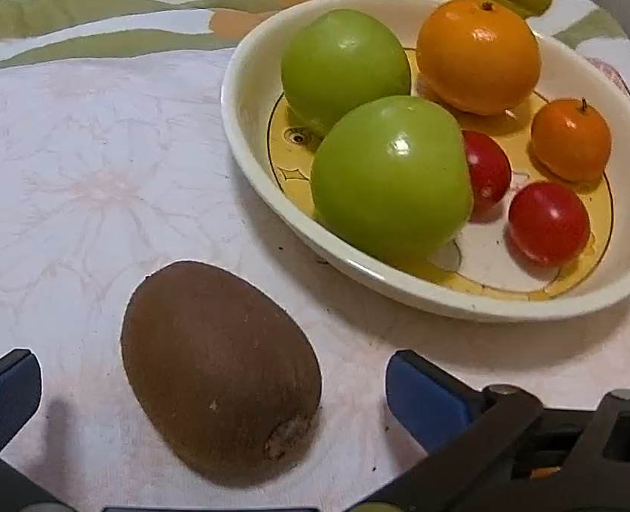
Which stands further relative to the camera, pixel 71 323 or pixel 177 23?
pixel 177 23

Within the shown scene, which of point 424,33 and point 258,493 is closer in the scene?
point 258,493

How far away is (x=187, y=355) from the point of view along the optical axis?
144 mm

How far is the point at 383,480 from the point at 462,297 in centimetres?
5.9

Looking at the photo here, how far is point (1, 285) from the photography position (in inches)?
7.16

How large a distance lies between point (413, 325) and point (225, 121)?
9.9 cm

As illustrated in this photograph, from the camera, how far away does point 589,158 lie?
226 millimetres

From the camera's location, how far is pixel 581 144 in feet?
0.736

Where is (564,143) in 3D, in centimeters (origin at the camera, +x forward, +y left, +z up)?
(22.7, -11.2, 4.7)

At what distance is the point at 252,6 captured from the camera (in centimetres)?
66.0

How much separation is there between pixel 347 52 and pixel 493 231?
90 mm

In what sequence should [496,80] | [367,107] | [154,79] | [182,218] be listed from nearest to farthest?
[367,107]
[182,218]
[496,80]
[154,79]

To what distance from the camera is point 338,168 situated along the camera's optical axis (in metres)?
0.177

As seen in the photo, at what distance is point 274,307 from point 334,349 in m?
0.036

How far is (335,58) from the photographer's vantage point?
206 mm

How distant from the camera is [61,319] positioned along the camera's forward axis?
6.97 inches

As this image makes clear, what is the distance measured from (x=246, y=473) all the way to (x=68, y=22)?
63.8cm

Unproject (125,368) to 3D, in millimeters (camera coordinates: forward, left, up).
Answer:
(155, 54, -33)

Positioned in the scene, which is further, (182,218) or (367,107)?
(182,218)

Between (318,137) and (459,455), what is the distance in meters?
0.185

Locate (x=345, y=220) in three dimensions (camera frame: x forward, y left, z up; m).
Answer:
(0.178, -0.010, 0.011)

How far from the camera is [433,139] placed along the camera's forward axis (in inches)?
6.75

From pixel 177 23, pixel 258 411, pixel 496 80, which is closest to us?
pixel 258 411
